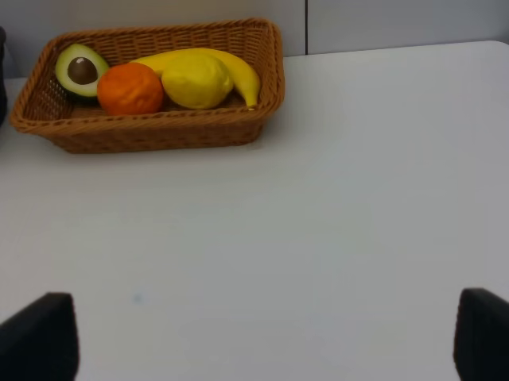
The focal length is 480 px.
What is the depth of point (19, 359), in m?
0.09
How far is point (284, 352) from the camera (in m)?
0.38
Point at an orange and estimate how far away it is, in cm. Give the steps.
Position in the image: (130, 89)
Edge pixels: (97, 88), (162, 88)
Size in pixels = 162 - 97 = 65 px
Actual size ≈ 7.3 cm
Depth = focal length · actual size / size in pixels = 480 · 7.3 / 65 = 53.9 cm
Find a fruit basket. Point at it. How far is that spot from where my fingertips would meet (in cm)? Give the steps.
Where the fingertips would meet: pixel (271, 316), depth ≈ 12.0 cm
Fruit basket: pixel (46, 113), depth ≈ 56.4 cm
Forward = object depth - fingertip depth = 56.4 - 12.0 = 44.4 cm
Right of the fingertips ≈ -24.5 cm
Down from the fingertips ≈ -12.5 cm
Total distance = √(forward² + right² + down²) = √(44.4² + (-24.5)² + (-12.5)²) = 52.2 cm
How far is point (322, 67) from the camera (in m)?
0.65
